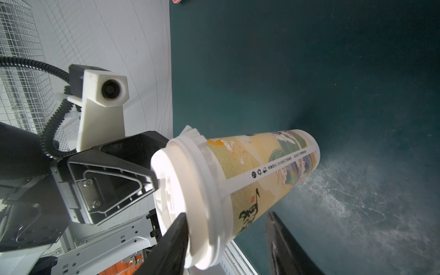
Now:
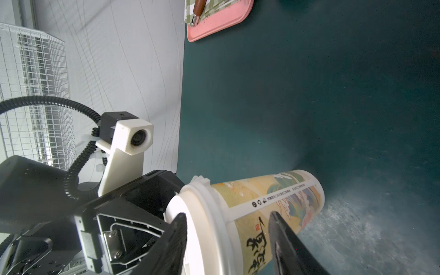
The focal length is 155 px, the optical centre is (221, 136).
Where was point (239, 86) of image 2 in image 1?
[231, 44]
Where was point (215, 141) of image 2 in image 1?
[209, 110]
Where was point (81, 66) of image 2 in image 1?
[55, 36]
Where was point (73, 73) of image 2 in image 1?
[47, 45]
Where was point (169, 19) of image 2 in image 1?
out of view
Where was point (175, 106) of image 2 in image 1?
[166, 81]
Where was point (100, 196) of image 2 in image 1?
[78, 151]
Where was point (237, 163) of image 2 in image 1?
[232, 129]
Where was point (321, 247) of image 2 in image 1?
[320, 199]
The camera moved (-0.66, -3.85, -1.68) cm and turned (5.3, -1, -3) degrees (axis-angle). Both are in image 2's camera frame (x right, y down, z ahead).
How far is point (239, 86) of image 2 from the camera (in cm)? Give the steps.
Same point in image 1: (231, 44)
Lens distortion: small, but non-square pixels can throw off triangulation
Depth by eye ≈ 33.6 cm
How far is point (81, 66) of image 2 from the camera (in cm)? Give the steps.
Same point in image 1: (55, 36)
Lens distortion: small, but non-square pixels can throw off triangulation
Depth by eye ≈ 47.2 cm
